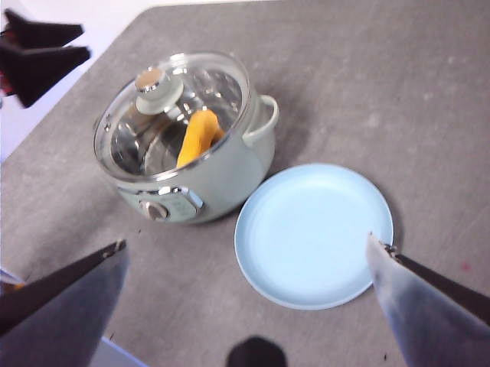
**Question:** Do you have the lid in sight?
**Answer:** yes

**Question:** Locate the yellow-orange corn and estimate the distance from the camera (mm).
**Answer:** column 197, row 137, 509 mm

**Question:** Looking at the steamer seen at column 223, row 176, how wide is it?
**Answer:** About 229 mm, judging by the image.

